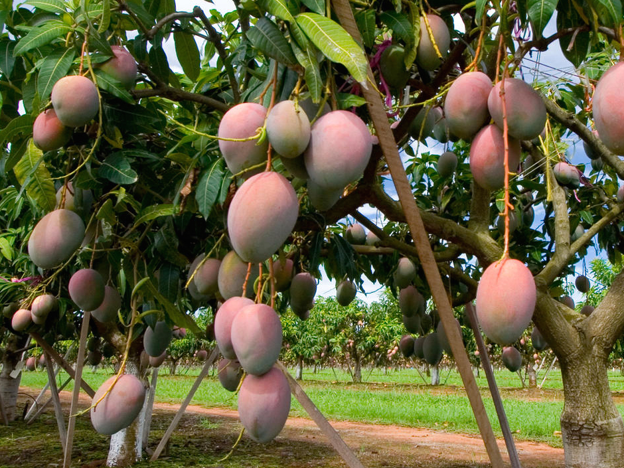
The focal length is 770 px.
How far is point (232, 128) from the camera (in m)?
1.201
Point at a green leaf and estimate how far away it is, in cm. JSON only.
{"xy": [335, 44], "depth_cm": 113.6}
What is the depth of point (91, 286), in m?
1.699
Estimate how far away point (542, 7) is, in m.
1.159
